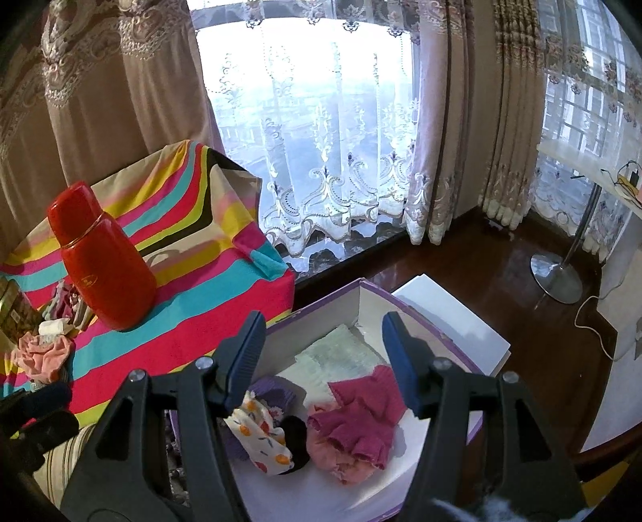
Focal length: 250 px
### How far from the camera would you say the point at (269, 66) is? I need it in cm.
60.9

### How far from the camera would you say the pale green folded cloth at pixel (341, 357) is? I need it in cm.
33.6

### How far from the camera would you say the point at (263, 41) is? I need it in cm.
54.5

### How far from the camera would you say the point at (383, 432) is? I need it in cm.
22.8

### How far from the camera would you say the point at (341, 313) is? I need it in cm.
35.3

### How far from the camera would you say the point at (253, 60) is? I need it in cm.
57.6

